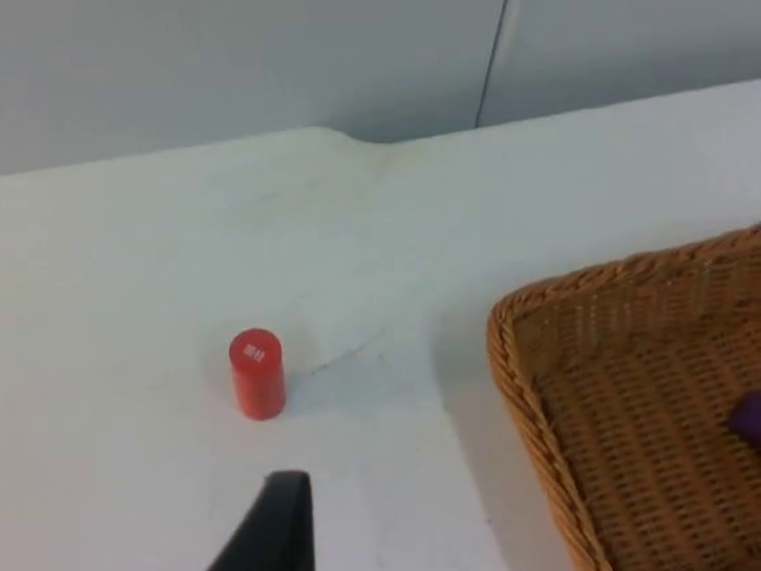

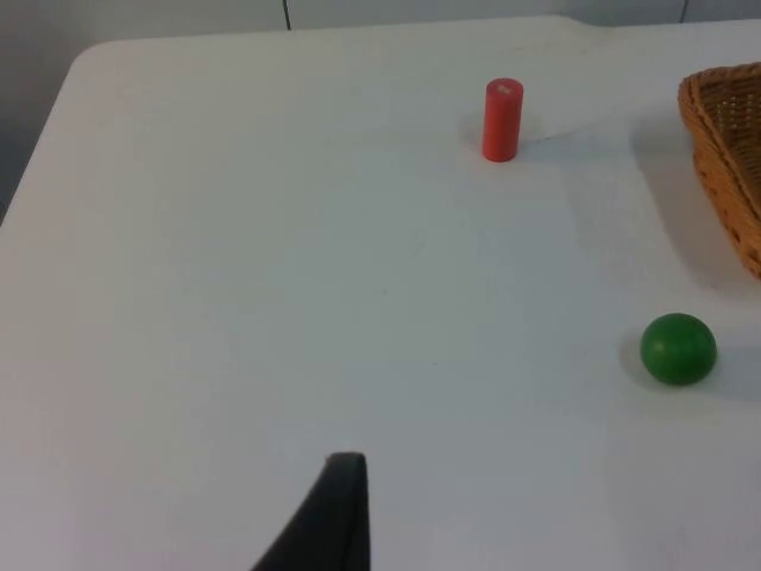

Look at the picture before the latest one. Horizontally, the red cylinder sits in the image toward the left.
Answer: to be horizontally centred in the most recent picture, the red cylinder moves left.
